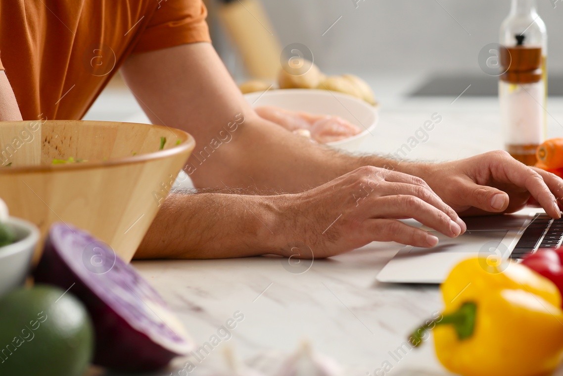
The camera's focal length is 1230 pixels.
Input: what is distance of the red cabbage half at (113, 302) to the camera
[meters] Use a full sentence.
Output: The red cabbage half at (113, 302) appears at a camera distance of 0.88 metres.
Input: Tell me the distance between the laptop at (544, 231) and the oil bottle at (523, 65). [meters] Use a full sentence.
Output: The direct distance between the laptop at (544, 231) and the oil bottle at (523, 65) works out to 0.32 metres.
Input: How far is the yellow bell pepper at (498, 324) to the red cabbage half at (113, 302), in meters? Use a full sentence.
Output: From the yellow bell pepper at (498, 324) to the red cabbage half at (113, 302) it is 0.28 metres.
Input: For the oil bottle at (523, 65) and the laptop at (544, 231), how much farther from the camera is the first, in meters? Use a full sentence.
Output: Depth-wise, the oil bottle at (523, 65) exceeds the laptop at (544, 231) by 0.26 metres.
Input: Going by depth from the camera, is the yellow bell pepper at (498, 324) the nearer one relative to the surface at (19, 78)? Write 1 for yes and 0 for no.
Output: 1
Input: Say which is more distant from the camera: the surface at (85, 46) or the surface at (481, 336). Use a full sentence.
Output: Depth comparison of the surface at (85, 46) and the surface at (481, 336): the farther is the surface at (85, 46).
